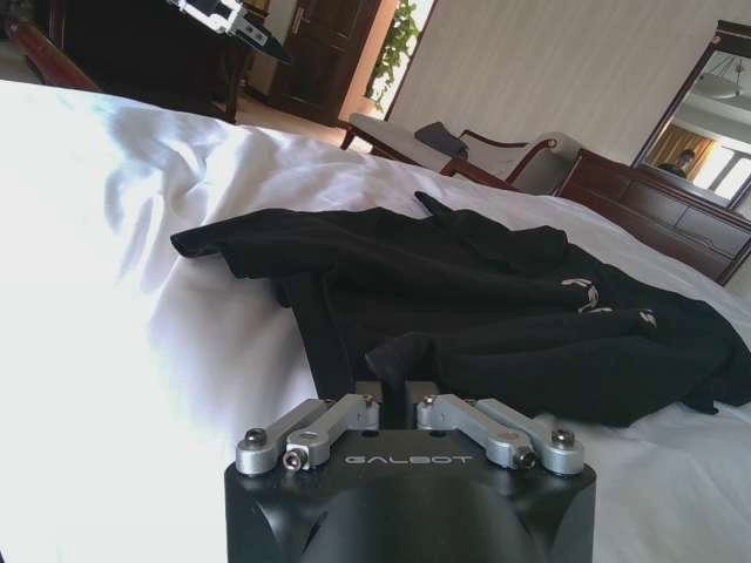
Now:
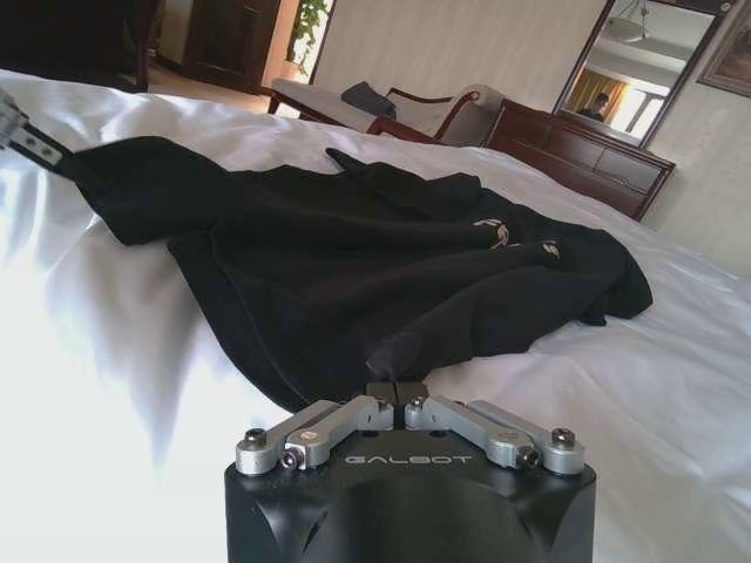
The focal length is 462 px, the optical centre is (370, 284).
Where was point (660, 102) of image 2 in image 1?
[749, 162]
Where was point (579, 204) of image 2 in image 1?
[664, 266]
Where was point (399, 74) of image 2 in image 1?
[474, 116]
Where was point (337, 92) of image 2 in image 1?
[411, 130]
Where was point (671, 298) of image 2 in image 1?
out of view
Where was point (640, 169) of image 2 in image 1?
[726, 231]
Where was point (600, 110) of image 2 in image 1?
[683, 166]
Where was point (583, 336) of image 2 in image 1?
[693, 425]
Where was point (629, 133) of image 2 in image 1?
[714, 191]
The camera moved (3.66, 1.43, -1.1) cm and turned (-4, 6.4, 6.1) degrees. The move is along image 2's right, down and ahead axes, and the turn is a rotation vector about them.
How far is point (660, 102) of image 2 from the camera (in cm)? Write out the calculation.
Same point in image 1: (749, 162)
Lens distortion: small
Corrected for the turn = (749, 162) rotated by (4, -6.4, -6.1) degrees = (662, 103)
Disparity in x = 662 - 660 = 2 px, too small to triangulate
Depth ≈ 304.5 cm
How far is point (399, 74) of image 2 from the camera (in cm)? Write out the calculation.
Same point in image 1: (474, 116)
Lens distortion: small
Corrected for the turn = (474, 116) rotated by (4, -6.4, -6.1) degrees = (403, 74)
Disparity in x = 403 - 399 = 4 px, too small to triangulate
Depth ≈ 410.1 cm
